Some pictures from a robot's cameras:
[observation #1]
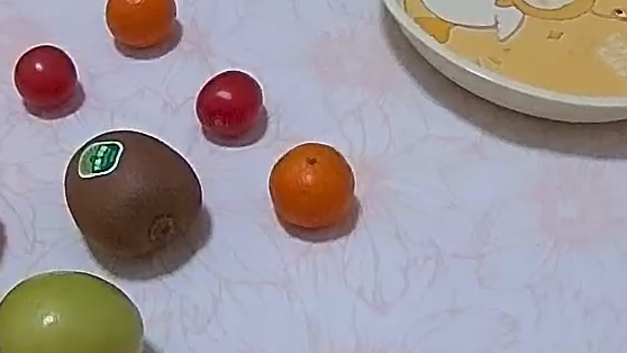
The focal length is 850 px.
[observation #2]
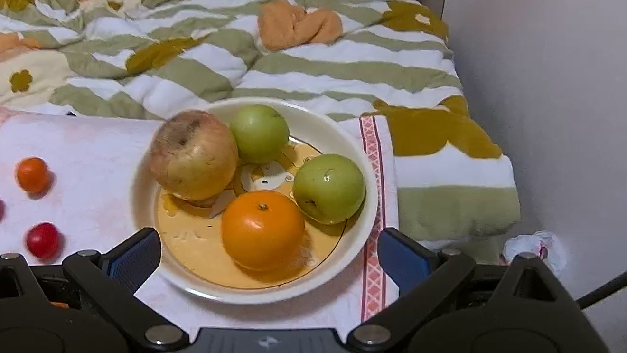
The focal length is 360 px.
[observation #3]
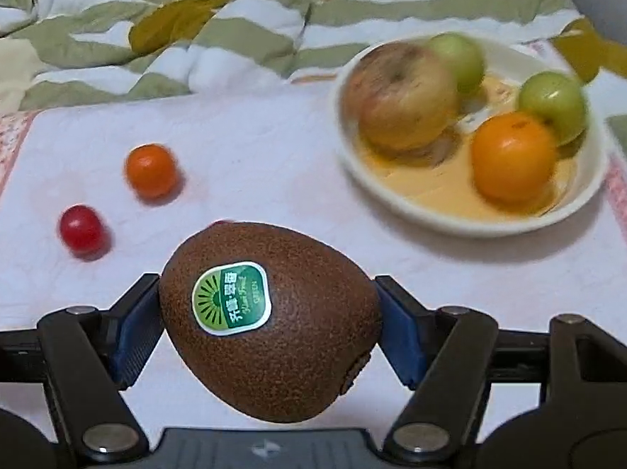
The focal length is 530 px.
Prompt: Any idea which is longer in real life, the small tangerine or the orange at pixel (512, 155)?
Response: orange

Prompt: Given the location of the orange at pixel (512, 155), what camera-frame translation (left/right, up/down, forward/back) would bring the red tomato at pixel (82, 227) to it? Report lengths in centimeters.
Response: 26.4 right; 4.5 up; 2.8 back

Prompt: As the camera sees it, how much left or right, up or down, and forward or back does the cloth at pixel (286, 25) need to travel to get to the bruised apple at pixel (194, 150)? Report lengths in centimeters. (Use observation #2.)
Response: 10.1 left; 30.0 down; 57.5 back

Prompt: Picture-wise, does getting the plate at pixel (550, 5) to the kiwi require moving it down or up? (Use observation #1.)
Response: down

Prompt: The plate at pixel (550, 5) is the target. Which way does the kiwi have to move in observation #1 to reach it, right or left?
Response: right

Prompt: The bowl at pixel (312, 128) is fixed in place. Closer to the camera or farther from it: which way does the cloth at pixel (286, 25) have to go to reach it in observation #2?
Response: closer

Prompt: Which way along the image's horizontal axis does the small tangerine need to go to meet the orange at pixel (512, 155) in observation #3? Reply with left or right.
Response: right

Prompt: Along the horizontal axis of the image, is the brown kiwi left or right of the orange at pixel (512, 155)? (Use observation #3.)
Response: left

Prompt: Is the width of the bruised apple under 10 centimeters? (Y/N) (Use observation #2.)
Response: Y

